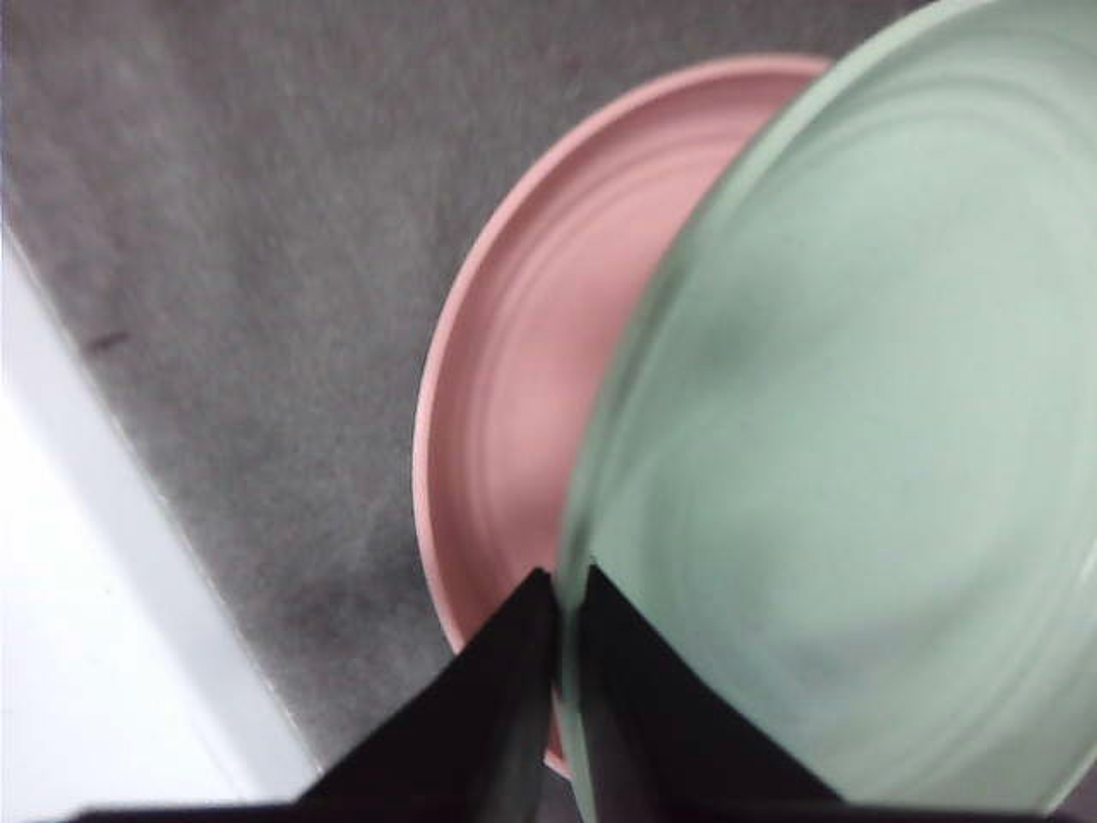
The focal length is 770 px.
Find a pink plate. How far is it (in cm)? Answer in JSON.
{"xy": [506, 378], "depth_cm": 21.3}
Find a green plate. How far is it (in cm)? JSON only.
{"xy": [856, 431], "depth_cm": 15.2}
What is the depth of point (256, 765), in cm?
20.2
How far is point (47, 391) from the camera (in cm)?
18.2
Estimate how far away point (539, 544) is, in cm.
21.9
